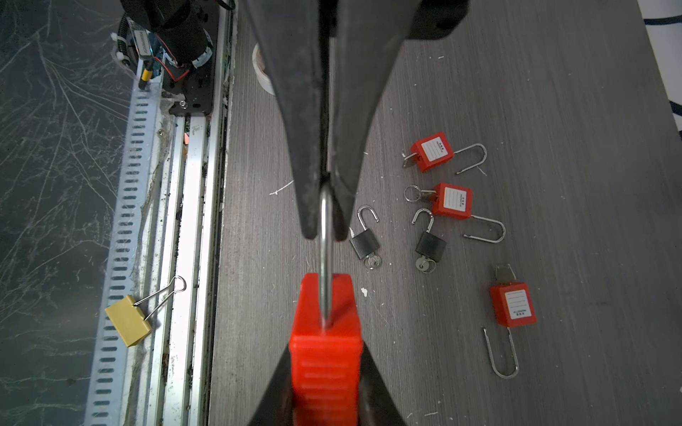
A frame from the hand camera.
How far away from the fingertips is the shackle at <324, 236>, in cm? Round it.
About 5 cm.
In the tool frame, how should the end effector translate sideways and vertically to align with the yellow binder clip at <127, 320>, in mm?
The gripper should go 229 mm left and 142 mm down.
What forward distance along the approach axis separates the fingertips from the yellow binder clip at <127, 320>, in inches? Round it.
About 5 in along the axis.
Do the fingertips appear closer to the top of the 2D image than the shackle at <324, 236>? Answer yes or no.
No.
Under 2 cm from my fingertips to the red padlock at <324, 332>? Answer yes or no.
No
